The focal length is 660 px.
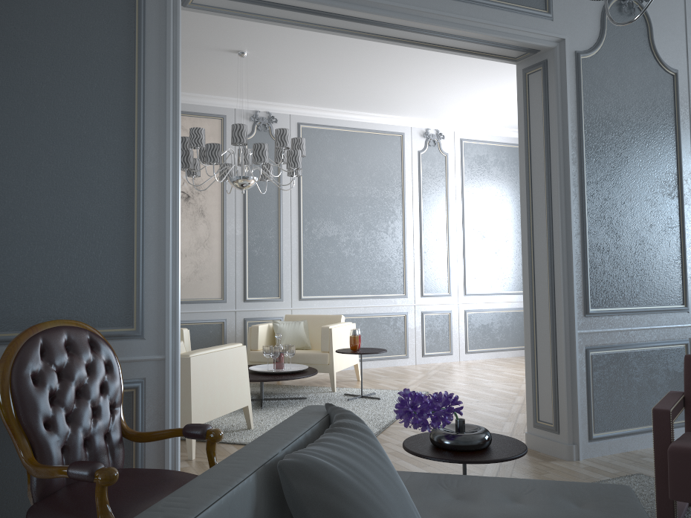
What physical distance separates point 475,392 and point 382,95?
293cm

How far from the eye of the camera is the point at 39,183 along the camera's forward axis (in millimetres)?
2375

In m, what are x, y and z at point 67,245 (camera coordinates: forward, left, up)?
(2.41, 1.03, 0.05)

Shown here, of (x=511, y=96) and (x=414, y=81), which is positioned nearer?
(x=414, y=81)

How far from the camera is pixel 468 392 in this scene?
18.1 ft

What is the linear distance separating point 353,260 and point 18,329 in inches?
192

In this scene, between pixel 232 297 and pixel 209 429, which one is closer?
pixel 209 429

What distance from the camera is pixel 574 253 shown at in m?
3.51

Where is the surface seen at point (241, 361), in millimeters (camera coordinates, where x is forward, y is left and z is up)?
(4154, 652, -644)

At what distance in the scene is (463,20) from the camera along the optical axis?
3.26 m

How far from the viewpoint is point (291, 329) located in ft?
19.9

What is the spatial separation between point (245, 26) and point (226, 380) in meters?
2.45

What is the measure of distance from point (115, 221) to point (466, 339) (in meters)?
5.72

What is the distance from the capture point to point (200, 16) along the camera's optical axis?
441cm

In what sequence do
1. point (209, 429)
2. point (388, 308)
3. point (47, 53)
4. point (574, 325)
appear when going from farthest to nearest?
1. point (388, 308)
2. point (574, 325)
3. point (47, 53)
4. point (209, 429)

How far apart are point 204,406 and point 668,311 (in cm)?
269

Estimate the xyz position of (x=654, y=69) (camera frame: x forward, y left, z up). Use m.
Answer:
(3.86, -1.81, 1.11)

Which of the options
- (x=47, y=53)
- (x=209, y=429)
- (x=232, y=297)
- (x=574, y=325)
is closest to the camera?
(x=209, y=429)

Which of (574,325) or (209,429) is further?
(574,325)

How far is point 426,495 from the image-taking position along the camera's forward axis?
71.5 inches

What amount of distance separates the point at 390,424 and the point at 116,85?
2810 mm

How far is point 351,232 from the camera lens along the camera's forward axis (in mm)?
7029

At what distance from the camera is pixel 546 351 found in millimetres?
3615
